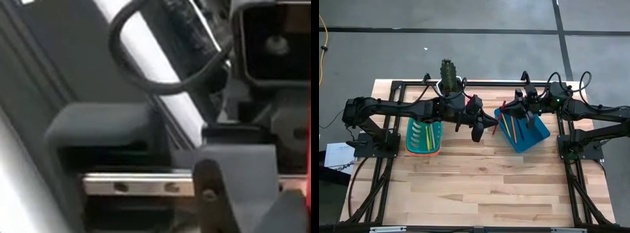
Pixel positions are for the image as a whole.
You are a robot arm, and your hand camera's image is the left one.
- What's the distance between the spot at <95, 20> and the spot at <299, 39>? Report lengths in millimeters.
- It's about 3560 mm.
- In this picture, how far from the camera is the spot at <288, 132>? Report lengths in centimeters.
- That's 18.3 cm.
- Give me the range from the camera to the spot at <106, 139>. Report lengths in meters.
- I'd say 0.189 m.
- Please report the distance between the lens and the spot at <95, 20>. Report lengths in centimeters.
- It's roughly 364.9 cm from the lens.
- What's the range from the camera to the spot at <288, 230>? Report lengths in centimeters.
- About 8.1 cm from the camera.
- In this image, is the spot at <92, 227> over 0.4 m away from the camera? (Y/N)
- N
